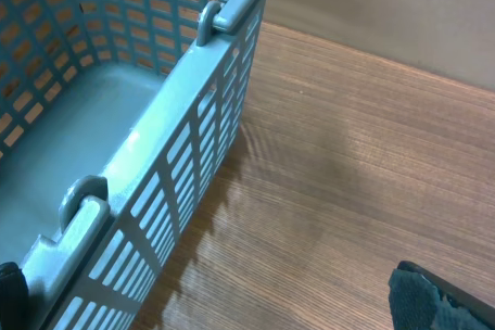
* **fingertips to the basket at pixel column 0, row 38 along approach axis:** 299 millimeters
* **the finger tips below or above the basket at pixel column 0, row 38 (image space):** below
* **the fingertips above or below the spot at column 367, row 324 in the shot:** above
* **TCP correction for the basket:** left: 213 millimeters; up: 26 millimeters
